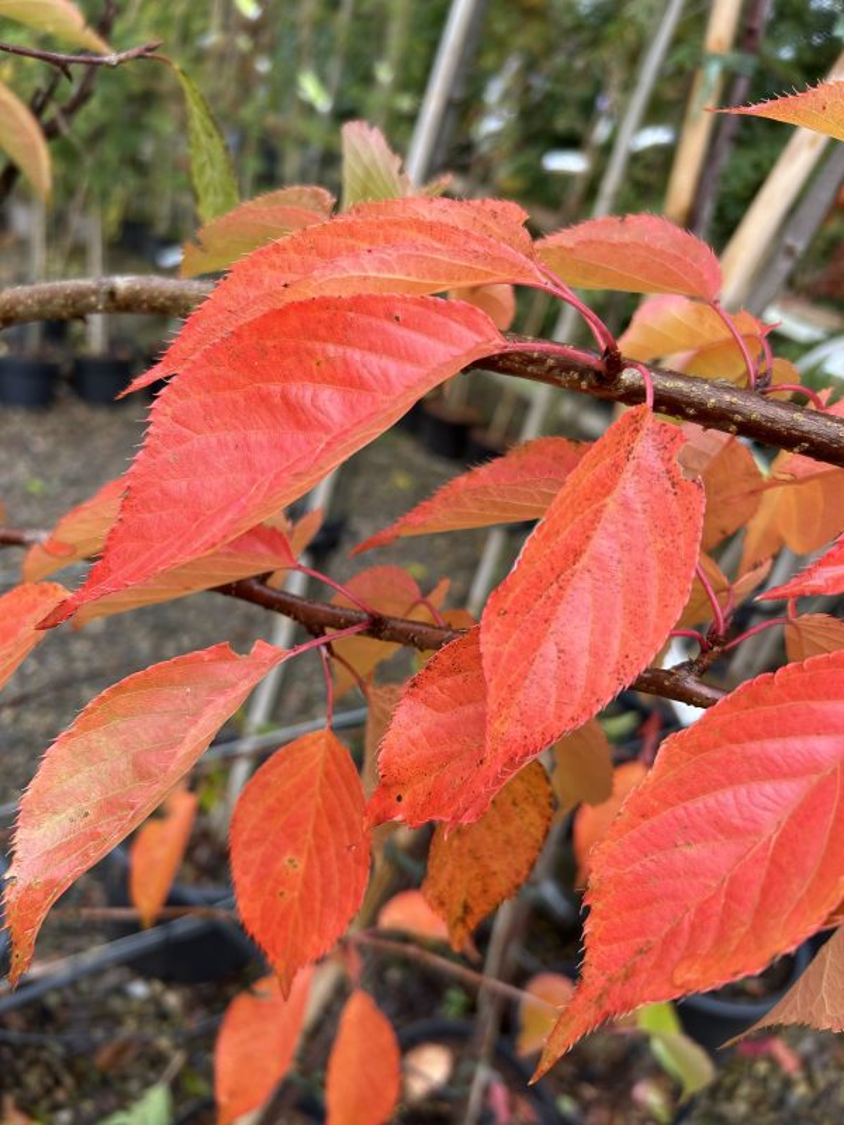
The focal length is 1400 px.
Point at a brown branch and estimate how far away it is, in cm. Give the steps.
Location: (436, 637)
Edge pixels: (221, 591), (719, 696)
Apparent size = sqrt((719 - 221)^2 + (696 - 591)^2) = 509 px
Physical size ≈ 13.1 cm
Depth = focal length * physical size / apparent size = 1400 * 13.1 / 509 = 36.0 cm
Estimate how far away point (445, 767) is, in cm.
29.9
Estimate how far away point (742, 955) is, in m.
0.25
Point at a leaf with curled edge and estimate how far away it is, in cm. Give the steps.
Location: (273, 422)
Edge pixels: (49, 620), (455, 304)
Apparent size = sqrt((455 - 49)^2 + (620 - 304)^2) = 514 px
Physical size ≈ 9.9 cm
Depth = focal length * physical size / apparent size = 1400 * 9.9 / 514 = 27.0 cm
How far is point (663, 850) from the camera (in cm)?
26.6
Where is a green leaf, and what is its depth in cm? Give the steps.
Location: (207, 156)
Edge pixels: (180, 68), (221, 214)
Apparent size = sqrt((221 - 180)^2 + (214 - 68)^2) = 152 px
Physical size ≈ 4.8 cm
Depth = focal length * physical size / apparent size = 1400 * 4.8 / 152 = 44.2 cm
